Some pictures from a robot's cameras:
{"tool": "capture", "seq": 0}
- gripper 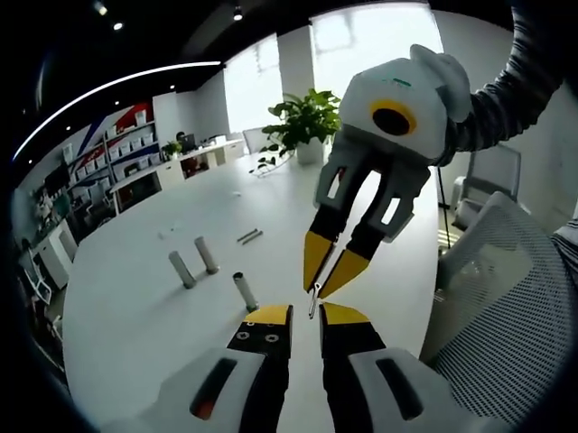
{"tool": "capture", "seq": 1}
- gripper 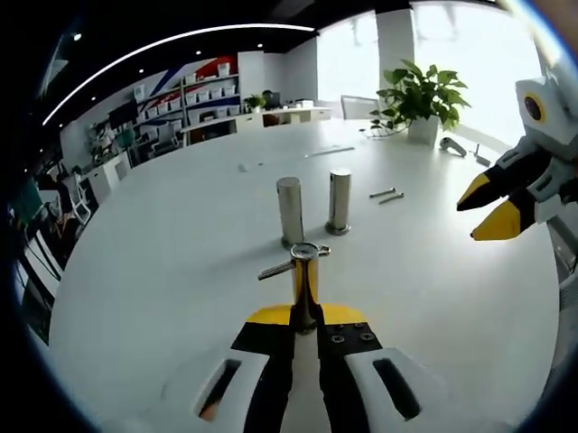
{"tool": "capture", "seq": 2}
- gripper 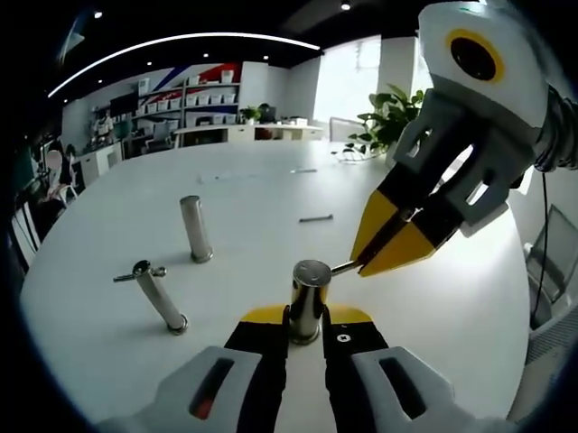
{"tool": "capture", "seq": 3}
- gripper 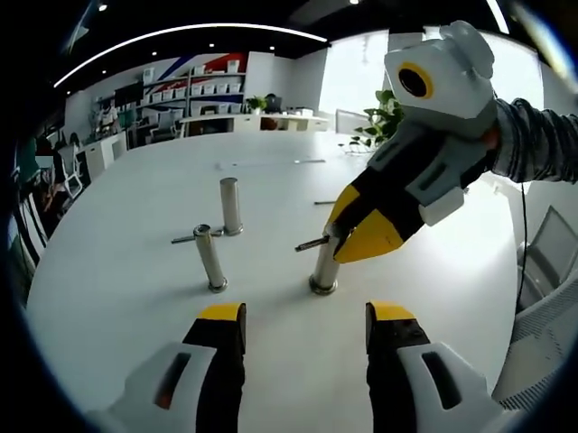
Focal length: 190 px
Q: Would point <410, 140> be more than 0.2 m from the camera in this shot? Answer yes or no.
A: no
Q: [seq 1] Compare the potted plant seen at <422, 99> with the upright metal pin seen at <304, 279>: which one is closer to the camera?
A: upright metal pin
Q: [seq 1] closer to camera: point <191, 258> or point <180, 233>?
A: point <191, 258>
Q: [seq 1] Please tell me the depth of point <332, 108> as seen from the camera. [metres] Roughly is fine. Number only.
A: 3.45
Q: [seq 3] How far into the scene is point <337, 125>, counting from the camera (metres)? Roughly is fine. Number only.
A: 1.46
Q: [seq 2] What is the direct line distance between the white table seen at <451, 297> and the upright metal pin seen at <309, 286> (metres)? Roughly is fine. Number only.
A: 0.18
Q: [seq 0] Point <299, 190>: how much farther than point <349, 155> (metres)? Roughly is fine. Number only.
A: 0.44
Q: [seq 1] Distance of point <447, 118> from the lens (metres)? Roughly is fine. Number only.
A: 0.48
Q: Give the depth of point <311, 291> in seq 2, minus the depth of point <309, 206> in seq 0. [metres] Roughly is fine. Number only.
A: -0.39
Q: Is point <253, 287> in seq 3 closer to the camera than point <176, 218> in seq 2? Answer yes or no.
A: yes
